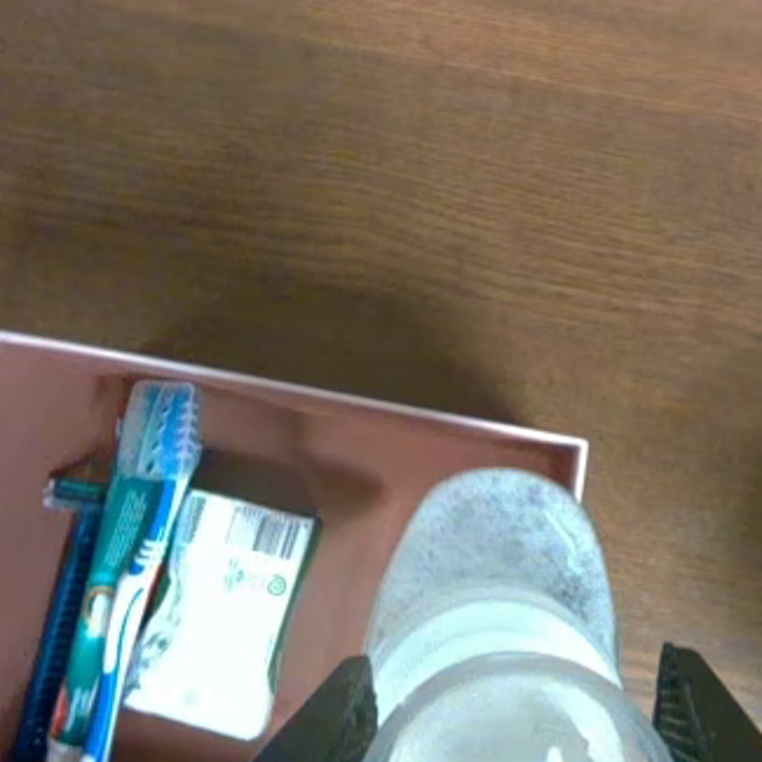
How wide is the green-and-white barcoded packet, so I know how far to open the claw? [centimetres]
Answer: I'd put it at 4.7 centimeters.
How long is it, the green-and-white barcoded packet? [centimetres]
Answer: It's about 8.4 centimeters long.
I'd like the distance from the camera to the toothbrush at [160, 458]. [centimetres]
Answer: Maybe 27.3 centimeters.
